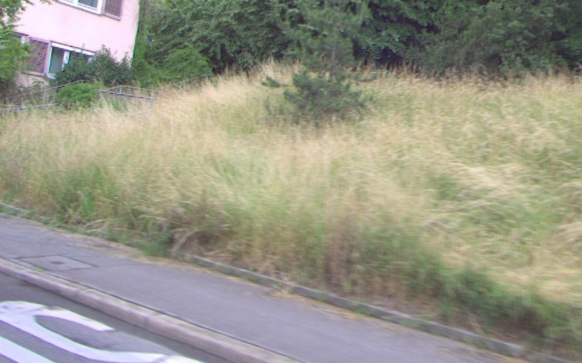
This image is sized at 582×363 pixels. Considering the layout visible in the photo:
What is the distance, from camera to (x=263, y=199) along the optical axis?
806cm

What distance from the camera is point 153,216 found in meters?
8.44

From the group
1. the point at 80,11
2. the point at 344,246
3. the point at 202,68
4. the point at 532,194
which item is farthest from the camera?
the point at 202,68

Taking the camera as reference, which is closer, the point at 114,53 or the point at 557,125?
the point at 557,125

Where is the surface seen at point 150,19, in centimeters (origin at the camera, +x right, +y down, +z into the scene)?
(-736, -847, 3499)

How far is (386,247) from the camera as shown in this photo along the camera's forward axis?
6552 millimetres

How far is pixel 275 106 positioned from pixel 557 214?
32.6 ft

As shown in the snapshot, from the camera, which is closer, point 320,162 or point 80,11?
point 320,162

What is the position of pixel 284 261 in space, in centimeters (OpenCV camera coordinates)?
(-6, 93, 754)

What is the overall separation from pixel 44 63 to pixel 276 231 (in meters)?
20.8

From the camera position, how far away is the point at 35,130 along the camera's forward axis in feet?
43.9

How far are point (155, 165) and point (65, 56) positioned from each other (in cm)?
1811

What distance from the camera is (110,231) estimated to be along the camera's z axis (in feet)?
31.1

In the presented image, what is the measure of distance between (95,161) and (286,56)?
1376 centimetres

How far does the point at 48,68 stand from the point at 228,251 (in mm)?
20519

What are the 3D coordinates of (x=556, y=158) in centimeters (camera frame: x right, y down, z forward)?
(436, -36, 958)

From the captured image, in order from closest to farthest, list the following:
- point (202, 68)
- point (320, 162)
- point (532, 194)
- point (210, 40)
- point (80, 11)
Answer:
1. point (532, 194)
2. point (320, 162)
3. point (80, 11)
4. point (202, 68)
5. point (210, 40)

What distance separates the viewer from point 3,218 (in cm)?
1109

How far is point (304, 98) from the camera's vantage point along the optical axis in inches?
639

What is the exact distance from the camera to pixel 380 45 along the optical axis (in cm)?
2333

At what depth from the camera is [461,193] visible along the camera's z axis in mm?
8951

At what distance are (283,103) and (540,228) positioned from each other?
1042 centimetres

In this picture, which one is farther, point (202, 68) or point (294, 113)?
point (202, 68)
